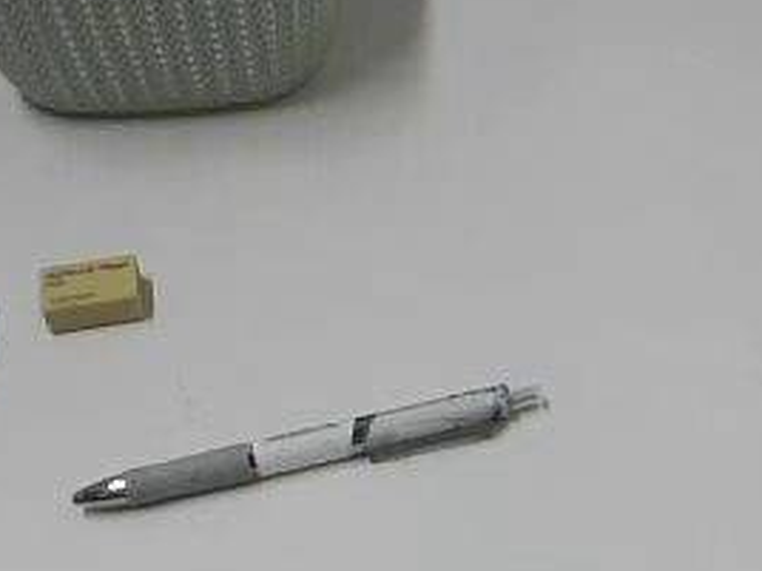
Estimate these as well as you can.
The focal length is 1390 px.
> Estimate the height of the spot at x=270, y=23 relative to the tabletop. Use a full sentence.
The spot at x=270, y=23 is 3.9 cm above the tabletop.
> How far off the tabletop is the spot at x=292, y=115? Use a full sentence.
Measured up from the tabletop, the spot at x=292, y=115 is at 0.0 cm.
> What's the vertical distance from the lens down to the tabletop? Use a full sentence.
The camera is 33.6 cm above the tabletop.
